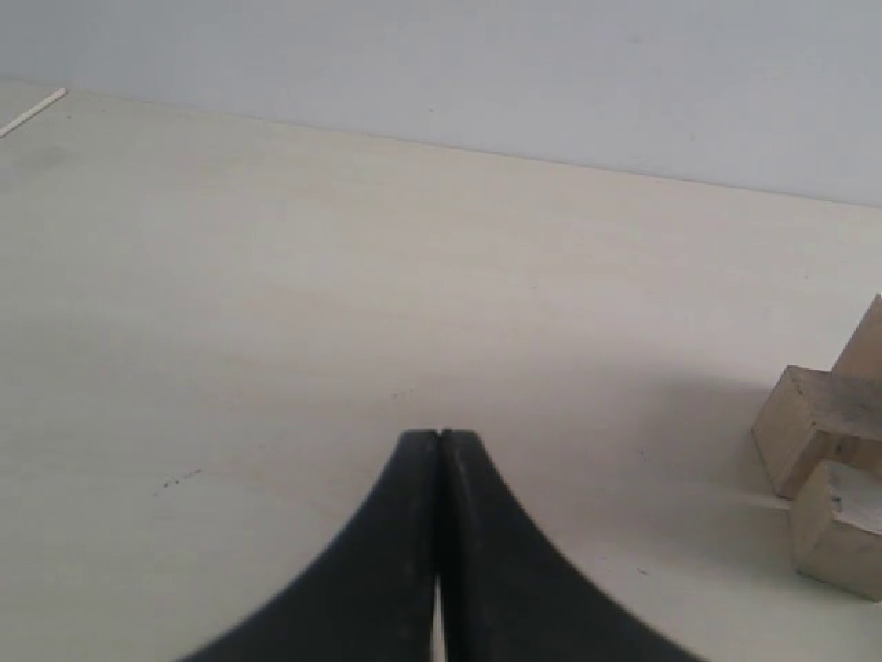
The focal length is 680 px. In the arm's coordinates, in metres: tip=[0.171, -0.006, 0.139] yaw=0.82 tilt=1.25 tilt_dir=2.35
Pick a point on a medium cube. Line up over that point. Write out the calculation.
Medium cube: at (820, 421)
Going straight down, the gripper lands: below the image
Offset right in the image ≈ 0.201 m
Offset up in the image ≈ 0.148 m
Image right, in the arm's axes = (cos(yaw), sin(yaw)) = (cos(0.82), sin(0.82)) = (0.682, 0.731)
Image up, in the arm's axes = (-sin(yaw), cos(yaw)) = (-0.731, 0.682)
Move = offset right · image right + offset up · image up = 0.201 · (0.682, 0.731) + 0.148 · (-0.731, 0.682) = (0.029, 0.248) m
Target = tip + move = (0.171, -0.006) + (0.029, 0.248) = (0.200, 0.242) m
Length of the move = √(0.029² + 0.248²) = 0.250 m
Lined up to begin with (within 0.02 m)? 0.250 ≥ 0.02, so no
